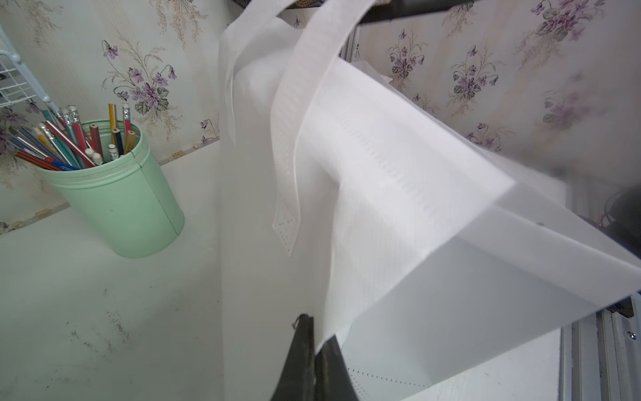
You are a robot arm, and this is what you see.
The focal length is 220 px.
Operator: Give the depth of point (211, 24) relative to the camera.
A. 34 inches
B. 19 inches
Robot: B.
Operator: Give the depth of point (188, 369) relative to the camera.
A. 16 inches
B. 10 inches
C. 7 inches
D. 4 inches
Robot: B.
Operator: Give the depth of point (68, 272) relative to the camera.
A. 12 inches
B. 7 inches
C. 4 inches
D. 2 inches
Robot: A.
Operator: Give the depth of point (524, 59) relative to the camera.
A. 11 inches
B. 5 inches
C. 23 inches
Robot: C.
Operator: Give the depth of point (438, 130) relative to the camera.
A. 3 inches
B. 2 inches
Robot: A.
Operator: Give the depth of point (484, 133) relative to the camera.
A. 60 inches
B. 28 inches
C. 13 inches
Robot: B.
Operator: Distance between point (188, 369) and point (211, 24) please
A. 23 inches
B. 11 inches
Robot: A.
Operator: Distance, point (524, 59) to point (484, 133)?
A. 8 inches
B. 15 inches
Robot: A.
